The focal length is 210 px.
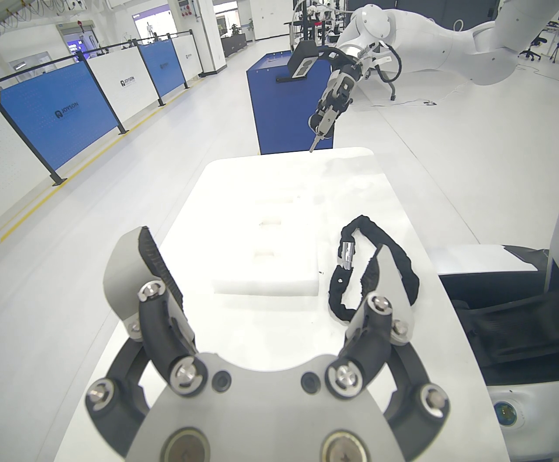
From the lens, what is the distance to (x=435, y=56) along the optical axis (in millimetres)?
394

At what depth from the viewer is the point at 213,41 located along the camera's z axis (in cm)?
508.6

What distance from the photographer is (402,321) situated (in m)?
0.08

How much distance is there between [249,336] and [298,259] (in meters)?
0.16

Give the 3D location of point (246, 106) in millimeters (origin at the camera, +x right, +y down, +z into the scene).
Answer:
(-330, -2054, 3313)

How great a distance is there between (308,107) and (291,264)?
0.93 metres

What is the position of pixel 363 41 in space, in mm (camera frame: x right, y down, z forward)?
(192, -385, 392)

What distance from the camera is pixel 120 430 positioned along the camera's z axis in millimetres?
56

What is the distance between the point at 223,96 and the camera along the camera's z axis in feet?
13.22

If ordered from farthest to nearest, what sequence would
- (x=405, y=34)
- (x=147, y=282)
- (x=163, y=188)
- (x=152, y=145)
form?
(x=152, y=145), (x=163, y=188), (x=405, y=34), (x=147, y=282)

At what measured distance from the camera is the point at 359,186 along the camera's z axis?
0.58 meters

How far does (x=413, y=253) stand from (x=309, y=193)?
264mm

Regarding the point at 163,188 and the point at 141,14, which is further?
the point at 141,14

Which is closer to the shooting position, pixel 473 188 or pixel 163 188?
pixel 473 188

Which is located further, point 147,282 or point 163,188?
point 163,188

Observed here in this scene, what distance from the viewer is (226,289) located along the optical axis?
39.6cm

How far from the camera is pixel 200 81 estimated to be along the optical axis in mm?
5596

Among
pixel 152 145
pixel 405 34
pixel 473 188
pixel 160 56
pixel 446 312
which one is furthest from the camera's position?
pixel 160 56

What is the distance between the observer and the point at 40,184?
272.8 centimetres

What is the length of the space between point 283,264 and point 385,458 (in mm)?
350

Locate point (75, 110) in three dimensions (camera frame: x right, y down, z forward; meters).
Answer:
(-2.839, -1.835, 2.871)

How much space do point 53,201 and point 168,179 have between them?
1.57 metres

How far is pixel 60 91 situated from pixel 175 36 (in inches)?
137.52
